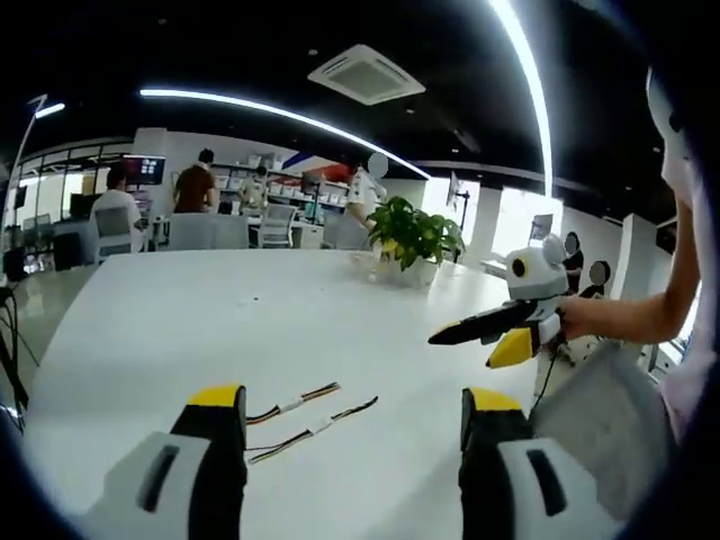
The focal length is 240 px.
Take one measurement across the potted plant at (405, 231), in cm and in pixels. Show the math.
Real size ≈ 32.7 cm
Edge pixels: (380, 205), (438, 265)
Size in pixels = sqrt((438 - 380)^2 + (265 - 205)^2) = 83 px
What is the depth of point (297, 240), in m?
3.48
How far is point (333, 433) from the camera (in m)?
0.22
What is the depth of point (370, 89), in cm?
219.9
